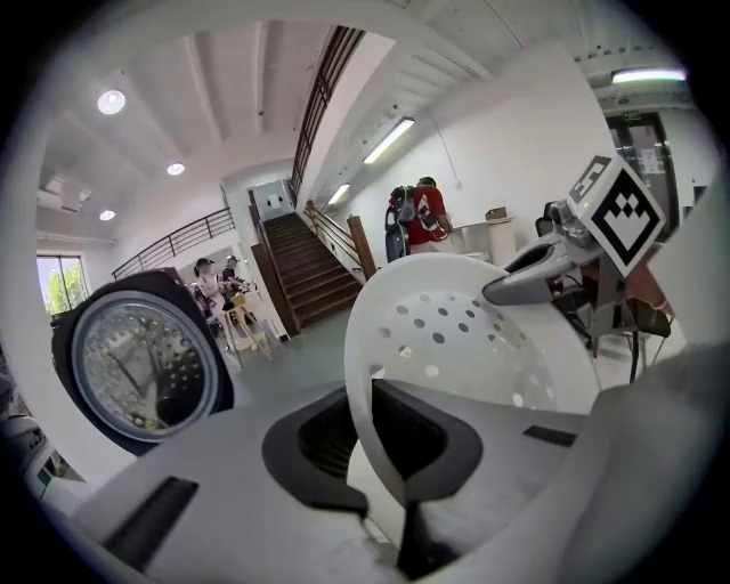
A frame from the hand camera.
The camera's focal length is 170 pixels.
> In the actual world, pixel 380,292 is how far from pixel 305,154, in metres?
Looks like 4.25 metres.
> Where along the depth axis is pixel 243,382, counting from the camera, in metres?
Its depth is about 1.53 metres.
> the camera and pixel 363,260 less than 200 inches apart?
Yes.
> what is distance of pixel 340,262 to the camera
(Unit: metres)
About 3.30 metres.
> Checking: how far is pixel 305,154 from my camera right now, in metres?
2.94 metres or so.
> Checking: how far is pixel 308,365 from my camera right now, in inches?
I'd estimate 63 inches.
